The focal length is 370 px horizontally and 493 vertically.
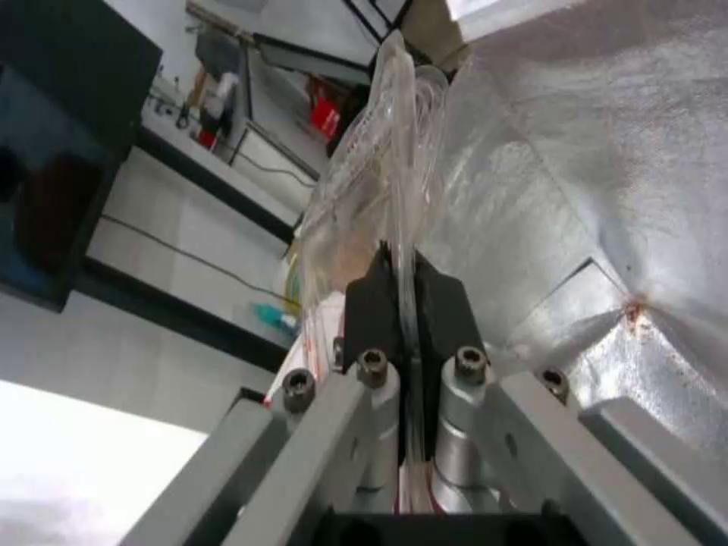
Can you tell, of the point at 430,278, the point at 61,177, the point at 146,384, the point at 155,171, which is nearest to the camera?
the point at 430,278

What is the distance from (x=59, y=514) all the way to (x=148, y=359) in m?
0.312

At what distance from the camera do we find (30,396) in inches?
24.66

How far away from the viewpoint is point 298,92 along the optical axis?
2.624 m

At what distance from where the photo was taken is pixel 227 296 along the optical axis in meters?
1.061

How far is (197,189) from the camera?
129.1 cm

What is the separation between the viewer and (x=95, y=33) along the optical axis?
36.61 inches

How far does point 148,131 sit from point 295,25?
169.3cm

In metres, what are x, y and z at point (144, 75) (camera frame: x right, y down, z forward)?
(-0.591, -0.402, 0.992)

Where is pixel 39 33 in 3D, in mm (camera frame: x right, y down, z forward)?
(-689, -384, 785)

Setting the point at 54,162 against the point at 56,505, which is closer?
the point at 54,162

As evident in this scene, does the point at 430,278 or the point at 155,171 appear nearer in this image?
the point at 430,278

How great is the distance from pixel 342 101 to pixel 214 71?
834 mm

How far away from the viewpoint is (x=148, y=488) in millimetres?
821

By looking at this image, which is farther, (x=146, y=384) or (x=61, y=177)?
(x=146, y=384)

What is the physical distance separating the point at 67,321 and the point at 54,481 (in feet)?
0.816

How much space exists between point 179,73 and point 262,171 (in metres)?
1.007

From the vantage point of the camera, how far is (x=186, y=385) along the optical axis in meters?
0.831

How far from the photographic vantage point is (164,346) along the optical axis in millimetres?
838

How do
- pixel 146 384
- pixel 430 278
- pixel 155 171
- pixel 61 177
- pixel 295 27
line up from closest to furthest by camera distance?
pixel 430 278
pixel 61 177
pixel 146 384
pixel 155 171
pixel 295 27

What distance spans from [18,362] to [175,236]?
51.2 cm

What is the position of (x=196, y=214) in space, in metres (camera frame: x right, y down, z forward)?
(-0.552, -0.147, 1.225)

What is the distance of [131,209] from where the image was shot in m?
1.036
